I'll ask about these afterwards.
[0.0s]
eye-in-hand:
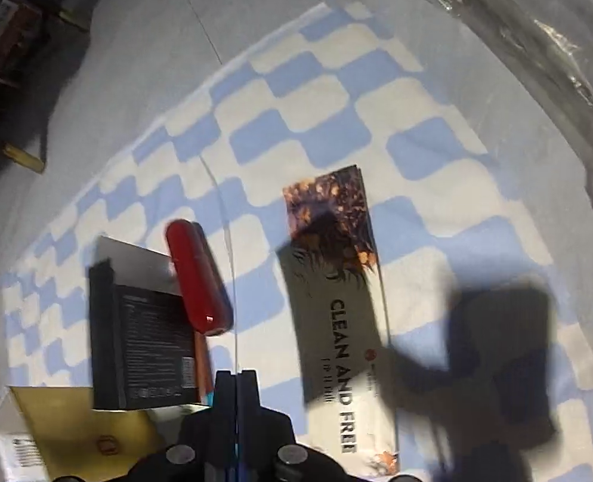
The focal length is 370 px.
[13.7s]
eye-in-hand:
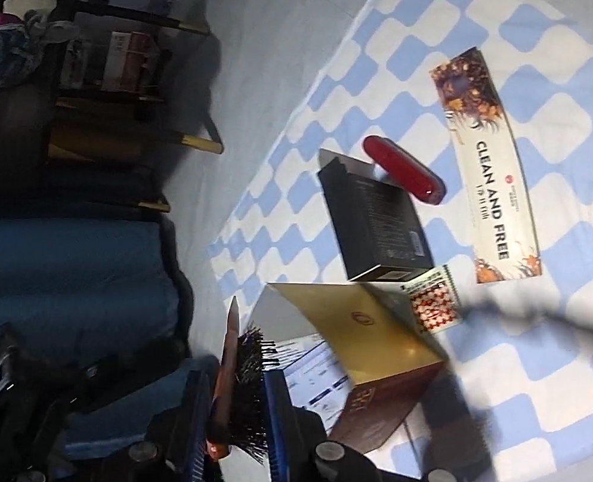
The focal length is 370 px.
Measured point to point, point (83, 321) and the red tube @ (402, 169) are 76.1 centimeters apart.
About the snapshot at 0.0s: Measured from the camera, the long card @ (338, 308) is 30.3 centimeters away.
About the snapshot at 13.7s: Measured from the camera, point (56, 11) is 67.2 centimeters away.
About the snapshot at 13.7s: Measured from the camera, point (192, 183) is 96.7 centimeters away.
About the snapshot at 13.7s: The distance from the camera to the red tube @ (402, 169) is 39.9 centimeters.
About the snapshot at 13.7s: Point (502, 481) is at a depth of 26.7 centimeters.
